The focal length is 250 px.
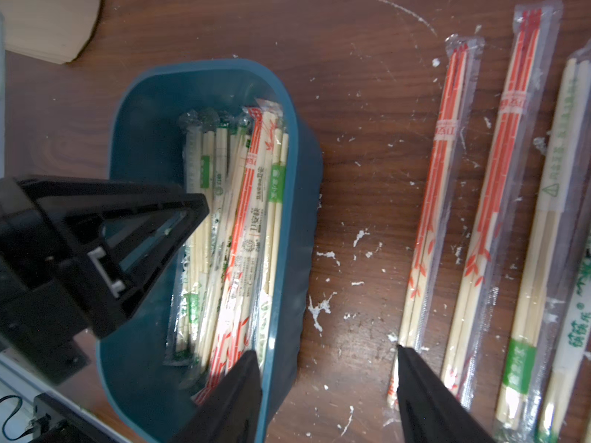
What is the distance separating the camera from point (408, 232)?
6.84 inches

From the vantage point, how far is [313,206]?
18.6 cm

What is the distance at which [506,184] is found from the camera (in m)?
0.145

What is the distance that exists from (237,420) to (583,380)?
0.196 metres

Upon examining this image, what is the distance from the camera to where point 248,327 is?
0.702 ft

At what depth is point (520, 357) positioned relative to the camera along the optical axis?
0.138 metres

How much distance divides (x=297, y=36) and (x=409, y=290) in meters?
0.218

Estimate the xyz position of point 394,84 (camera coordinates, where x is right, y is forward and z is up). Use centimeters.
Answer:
(7.4, 18.1, 9.5)

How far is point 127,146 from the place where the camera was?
0.689 feet

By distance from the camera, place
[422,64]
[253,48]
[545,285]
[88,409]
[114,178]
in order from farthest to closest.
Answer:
[88,409], [253,48], [114,178], [422,64], [545,285]

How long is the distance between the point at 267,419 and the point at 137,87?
0.226 metres

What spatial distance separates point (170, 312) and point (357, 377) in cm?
18.8

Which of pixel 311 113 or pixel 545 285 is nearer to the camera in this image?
pixel 545 285

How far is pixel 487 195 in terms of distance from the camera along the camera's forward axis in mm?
150

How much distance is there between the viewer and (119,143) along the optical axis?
0.206 m

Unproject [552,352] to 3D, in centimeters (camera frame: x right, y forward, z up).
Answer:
(15.2, 13.4, -7.2)

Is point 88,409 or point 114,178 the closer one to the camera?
point 114,178

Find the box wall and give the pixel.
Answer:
(307, 172)
